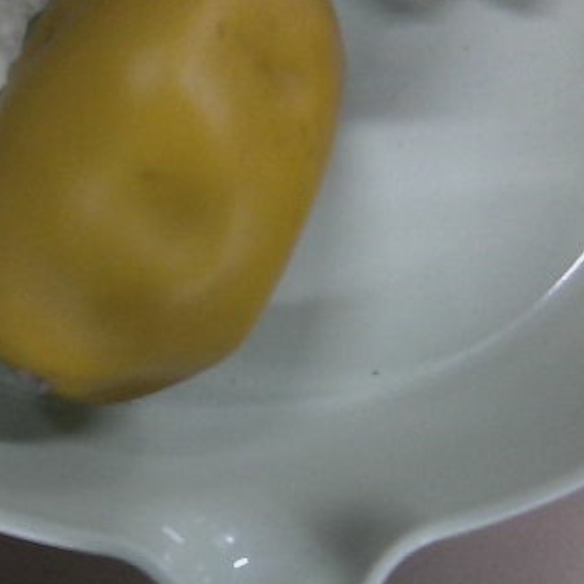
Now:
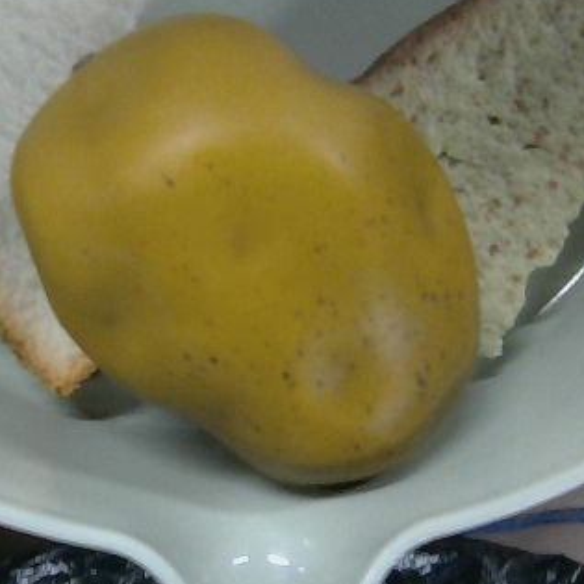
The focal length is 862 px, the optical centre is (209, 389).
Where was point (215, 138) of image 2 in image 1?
out of view
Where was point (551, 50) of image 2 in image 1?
out of view
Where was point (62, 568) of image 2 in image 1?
out of view
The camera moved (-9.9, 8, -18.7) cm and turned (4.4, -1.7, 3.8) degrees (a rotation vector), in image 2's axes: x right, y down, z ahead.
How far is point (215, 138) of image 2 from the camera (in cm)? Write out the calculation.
Same point in image 1: out of view, so can't triangulate
Depth by eye ~ 13.8 cm
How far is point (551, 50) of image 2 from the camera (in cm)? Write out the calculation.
Same point in image 1: out of view, so can't triangulate
Depth by eye ~ 18.3 cm
